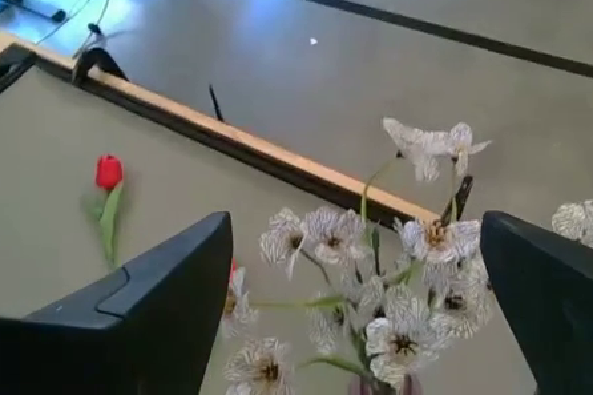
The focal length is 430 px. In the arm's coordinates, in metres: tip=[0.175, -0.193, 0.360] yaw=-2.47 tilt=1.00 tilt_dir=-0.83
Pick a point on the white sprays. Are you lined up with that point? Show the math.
White sprays: pixel (404, 303)
Going straight down, the gripper lands at: (374, 321)
Offset right in the picture ≈ 0.013 m
Offset up in the picture ≈ 0.006 m
Picture right, in the arm's axes = (cos(yaw), sin(yaw)) = (cos(-2.47), sin(-2.47)) = (-0.783, -0.622)
Picture up, in the arm's axes = (-sin(yaw), cos(yaw)) = (0.622, -0.783)
Move = offset right * picture right + offset up * picture up = 0.013 * (-0.783, -0.622) + 0.006 * (0.622, -0.783) = (-0.006, -0.013) m
Goal = tip + move = (0.175, -0.193) + (-0.006, -0.013) = (0.169, -0.206) m
Length of the move = sqrt((-0.006)^2 + (-0.013)^2) = 0.014 m
Lined up (within 0.02 m)? 0.014 < 0.02, so yes
